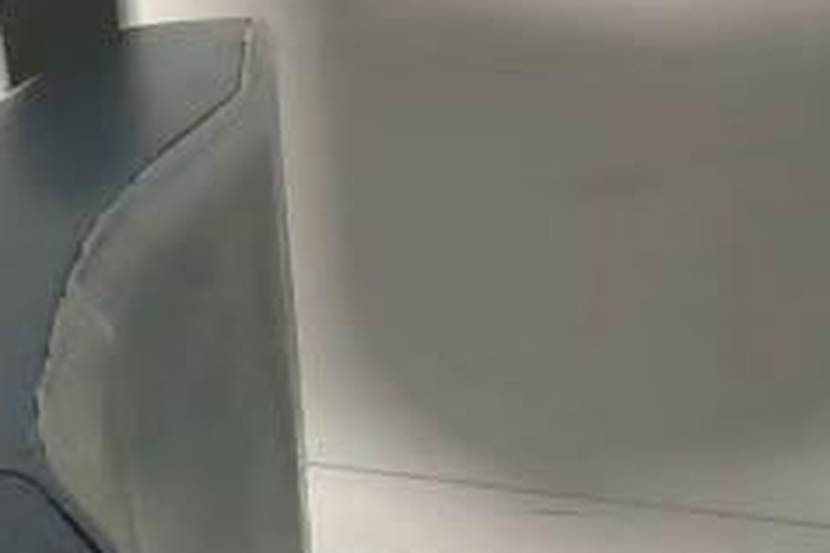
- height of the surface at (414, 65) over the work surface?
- around 0.0 cm
